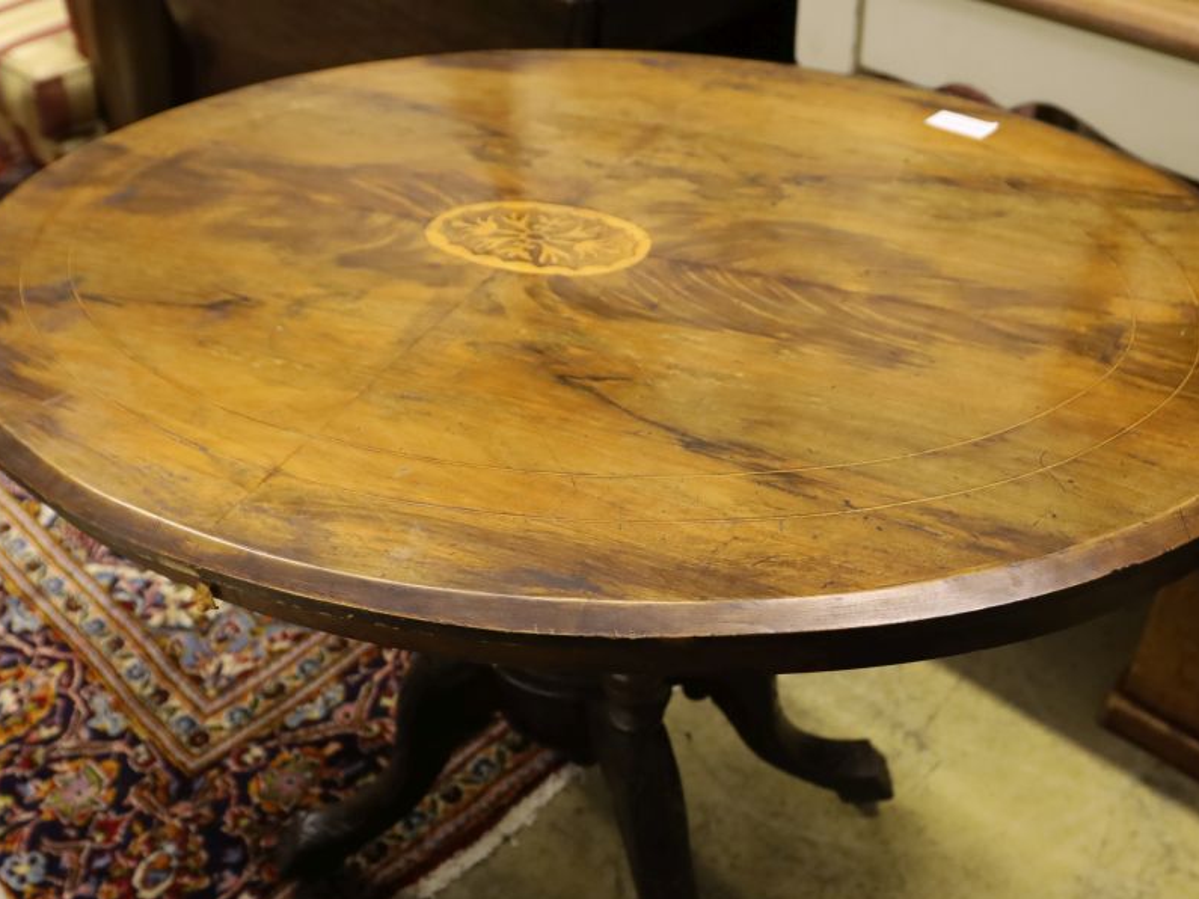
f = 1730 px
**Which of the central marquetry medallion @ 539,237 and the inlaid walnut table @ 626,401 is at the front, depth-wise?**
The inlaid walnut table sits closer.

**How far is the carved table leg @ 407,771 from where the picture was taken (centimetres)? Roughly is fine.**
I'd say 160 centimetres.

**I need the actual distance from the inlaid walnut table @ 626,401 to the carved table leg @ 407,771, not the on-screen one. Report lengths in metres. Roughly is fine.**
It's about 0.58 metres.

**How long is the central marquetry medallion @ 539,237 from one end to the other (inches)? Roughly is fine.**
Best guess, 7 inches.

